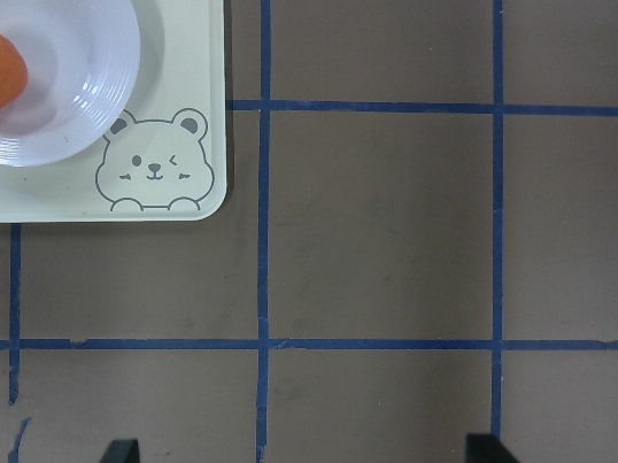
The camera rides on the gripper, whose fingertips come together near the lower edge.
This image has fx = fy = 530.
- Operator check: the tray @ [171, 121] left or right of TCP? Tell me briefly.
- Left!
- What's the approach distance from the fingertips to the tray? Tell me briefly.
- Around 39.0 cm to go.
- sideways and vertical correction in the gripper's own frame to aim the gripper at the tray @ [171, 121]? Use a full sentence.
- It's 10.1 cm to the left and 15.0 cm up in the gripper's frame.
